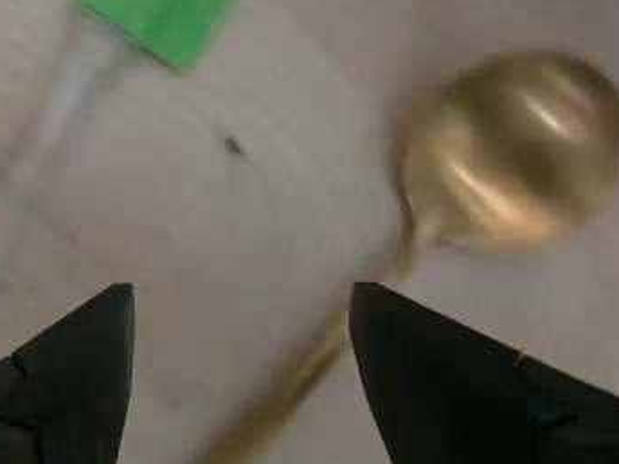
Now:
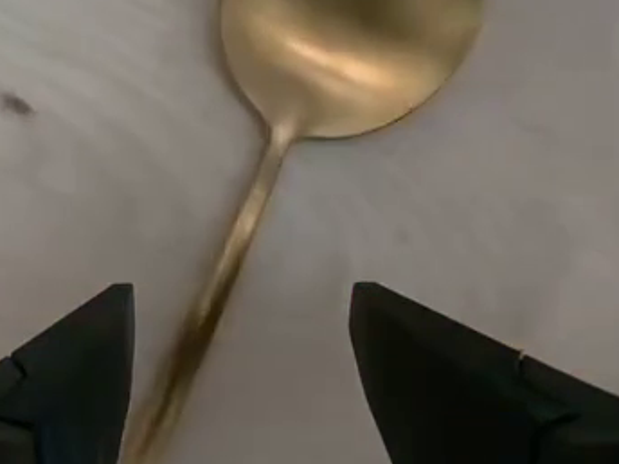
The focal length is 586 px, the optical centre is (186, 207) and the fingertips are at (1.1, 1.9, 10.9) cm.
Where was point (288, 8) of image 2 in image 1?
[470, 144]
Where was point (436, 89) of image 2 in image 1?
[555, 237]
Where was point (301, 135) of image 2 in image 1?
[438, 237]
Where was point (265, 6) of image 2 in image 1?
[450, 136]
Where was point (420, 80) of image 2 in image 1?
[543, 228]
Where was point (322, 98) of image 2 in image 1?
[467, 215]
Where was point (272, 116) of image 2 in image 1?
[419, 215]
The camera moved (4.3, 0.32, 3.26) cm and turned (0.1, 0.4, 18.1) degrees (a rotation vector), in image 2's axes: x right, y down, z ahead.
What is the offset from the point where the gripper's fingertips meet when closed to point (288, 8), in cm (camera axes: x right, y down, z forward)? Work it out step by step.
Same point in image 1: (470, 144)
Lens distortion: small
Corrected for the turn = (470, 144) rotated by (-0.1, -0.4, -18.1) degrees = (432, 61)
Disparity in x = 432 − 288 = 144 px
Pixels from centre = 432 − 186 = 246 px
Depth = (focal length × move right − pixels from centre × move ahead) / disparity = (586 × 4.3 − 246 × 3.26) / 144 = (2519.8 − 801.96) / 144 = 1717.84 / 144 = 11.9 cm
Right of the camera = (x − centre x) × depth / focal length = (288 − 186) × 11.9 / 586 = 2.1 cm
Down from the camera = (y − centre y) × depth / focal length = (8 − 207) × 11.9 / 586 = -4.0 cm
From the fingertips = (right, down, depth) − fingertips = (2.1, -4.0, 11.9) − (1.1, 1.9, 10.9) = (1.0, -5.9, 1.0) cm
Between the fingers? no
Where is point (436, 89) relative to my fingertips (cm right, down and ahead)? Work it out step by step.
Same point in image 1: (555, 237)
Lens distortion: small
Corrected for the turn = (555, 237) rotated by (-0.1, -0.4, -18.1) degrees = (541, 123)
Disparity in x = 541 − 436 = 105 px
Pixels from centre = 541 − 186 = 355 px
Depth = (focal length × move right − pixels from centre × move ahead) / disparity = (586 × 4.3 − 355 × 3.26) / 105 = (2519.8 − 1157.3) / 105 = 1362.5 / 105 = 13.0 cm
Right of the camera = (x − centre x) × depth / focal length = (436 − 186) × 13.0 / 586 = 5.5 cm
Down from the camera = (y − centre y) × depth / focal length = (89 − 207) × 13.0 / 586 = -2.6 cm
From the fingertips = (right, down, depth) − fingertips = (5.5, -2.6, 13.0) − (1.1, 1.9, 10.9) = (4.4, -4.5, 2.1) cm
Between the fingers? no
